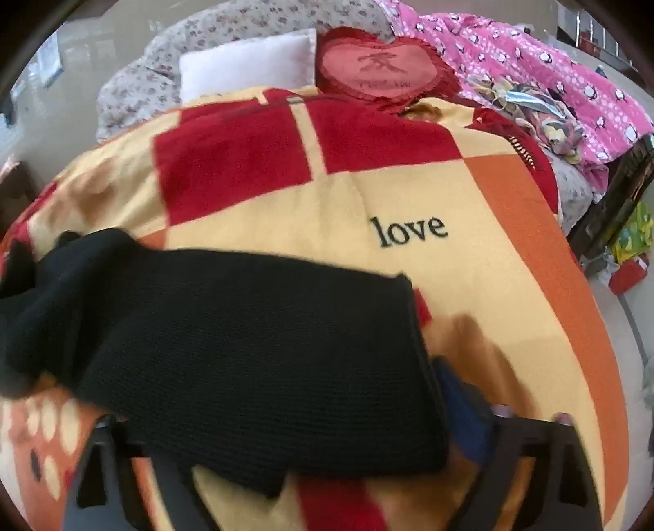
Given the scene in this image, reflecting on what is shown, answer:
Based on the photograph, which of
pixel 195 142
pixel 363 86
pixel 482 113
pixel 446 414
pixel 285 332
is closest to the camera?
pixel 446 414

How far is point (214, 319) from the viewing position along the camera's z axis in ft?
0.34

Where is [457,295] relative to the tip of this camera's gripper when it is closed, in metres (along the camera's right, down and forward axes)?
(0.077, -0.033, 0.010)

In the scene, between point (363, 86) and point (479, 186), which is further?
point (363, 86)

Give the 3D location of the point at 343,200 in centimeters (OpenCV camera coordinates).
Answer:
(1.1, -6.5, 17.5)

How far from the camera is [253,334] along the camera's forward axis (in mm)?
100

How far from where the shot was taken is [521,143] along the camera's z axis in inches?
11.97

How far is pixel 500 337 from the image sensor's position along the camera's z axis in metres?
0.12

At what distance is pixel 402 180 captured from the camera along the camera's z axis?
17.7 centimetres

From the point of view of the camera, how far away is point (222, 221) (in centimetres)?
17.1

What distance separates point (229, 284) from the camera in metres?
0.12

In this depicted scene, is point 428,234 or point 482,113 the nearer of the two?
point 428,234

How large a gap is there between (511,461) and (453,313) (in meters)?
0.10

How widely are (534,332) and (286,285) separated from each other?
0.500ft

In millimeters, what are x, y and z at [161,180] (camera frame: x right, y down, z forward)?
(-136, -90, 158)

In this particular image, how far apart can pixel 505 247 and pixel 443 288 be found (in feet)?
0.22

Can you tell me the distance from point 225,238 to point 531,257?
226 mm

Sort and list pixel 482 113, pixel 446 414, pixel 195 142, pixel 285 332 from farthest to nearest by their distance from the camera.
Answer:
1. pixel 482 113
2. pixel 195 142
3. pixel 285 332
4. pixel 446 414

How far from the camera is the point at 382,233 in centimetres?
16.6

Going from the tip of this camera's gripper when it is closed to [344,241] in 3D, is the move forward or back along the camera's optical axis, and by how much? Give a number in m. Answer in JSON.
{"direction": "forward", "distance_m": 0.035}

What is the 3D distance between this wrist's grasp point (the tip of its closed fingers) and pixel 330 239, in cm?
7.8

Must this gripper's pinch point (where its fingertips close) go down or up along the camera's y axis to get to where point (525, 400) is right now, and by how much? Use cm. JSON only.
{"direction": "down", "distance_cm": 2.5}

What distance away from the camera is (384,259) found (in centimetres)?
15.6

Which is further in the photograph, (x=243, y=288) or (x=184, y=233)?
(x=184, y=233)

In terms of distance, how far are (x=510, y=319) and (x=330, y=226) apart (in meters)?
0.13

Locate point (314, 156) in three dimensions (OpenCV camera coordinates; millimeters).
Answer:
(-11, -102, 173)

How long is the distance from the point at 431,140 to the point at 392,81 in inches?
20.67
